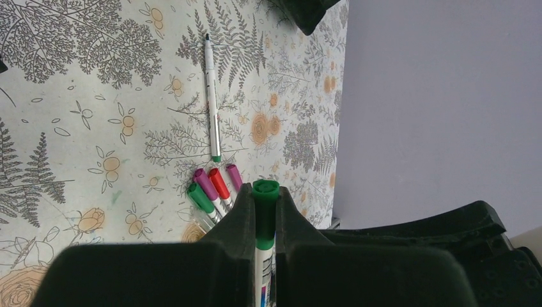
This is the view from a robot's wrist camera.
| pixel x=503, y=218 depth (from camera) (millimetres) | 589 |
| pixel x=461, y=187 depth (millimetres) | 624 |
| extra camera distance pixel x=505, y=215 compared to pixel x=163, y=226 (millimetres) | 324 |
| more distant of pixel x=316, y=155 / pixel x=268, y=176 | pixel x=316, y=155 |
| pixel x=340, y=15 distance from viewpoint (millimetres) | 644 |
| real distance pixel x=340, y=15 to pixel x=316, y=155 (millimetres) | 340 |
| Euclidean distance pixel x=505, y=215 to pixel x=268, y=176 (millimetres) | 545 |
